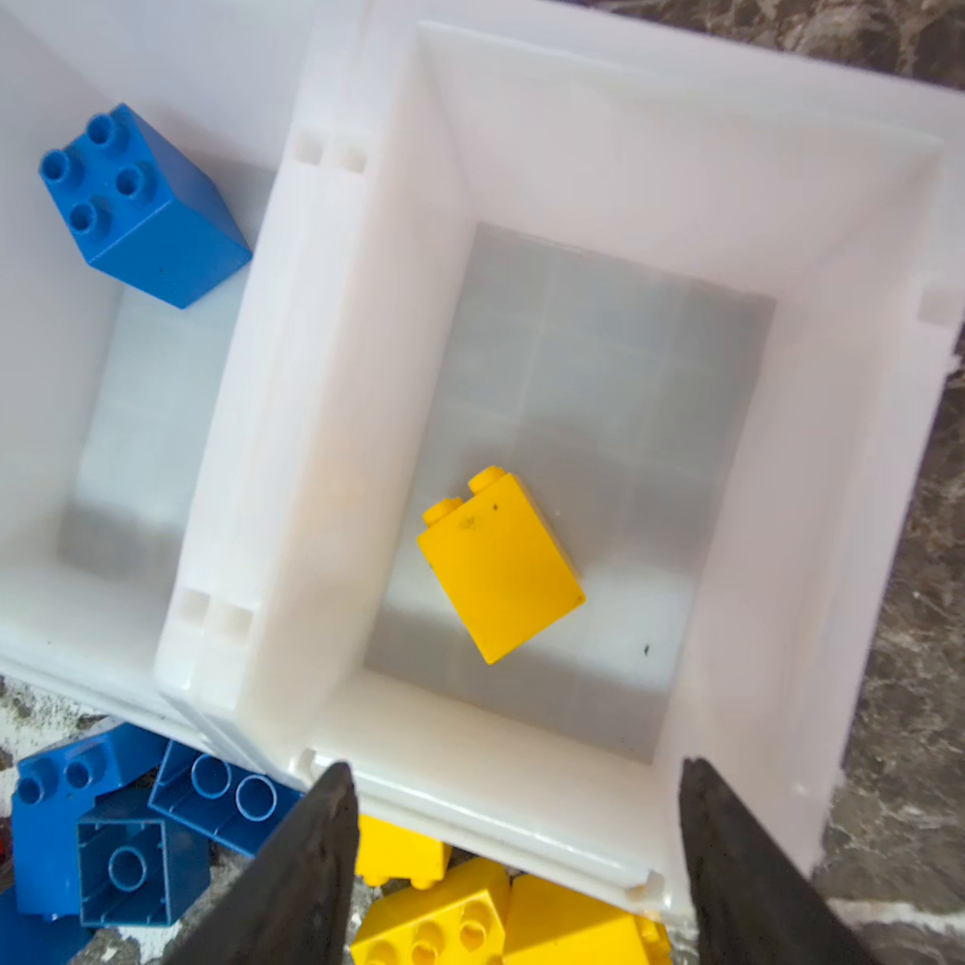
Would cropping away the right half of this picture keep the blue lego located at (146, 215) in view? yes
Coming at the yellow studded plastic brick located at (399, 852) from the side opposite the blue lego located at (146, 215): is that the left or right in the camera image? right
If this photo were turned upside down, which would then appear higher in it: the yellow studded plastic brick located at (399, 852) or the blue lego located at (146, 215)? the yellow studded plastic brick
